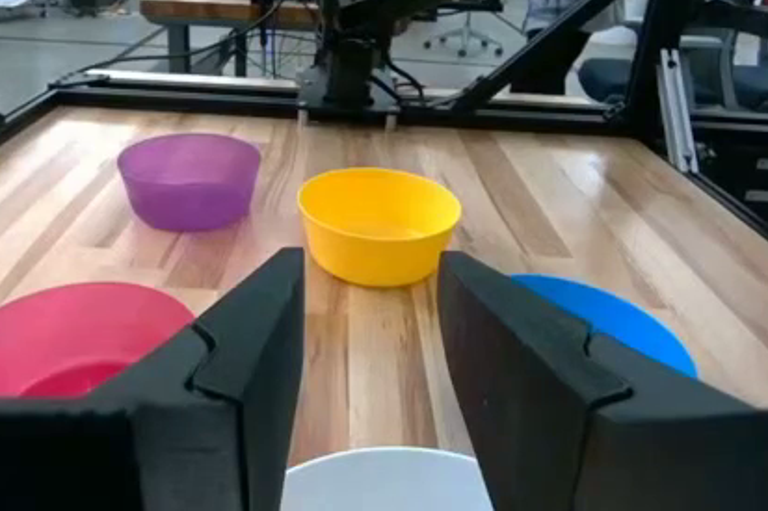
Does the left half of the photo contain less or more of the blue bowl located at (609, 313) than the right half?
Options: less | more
less
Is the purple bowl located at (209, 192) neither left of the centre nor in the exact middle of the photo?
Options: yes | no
no
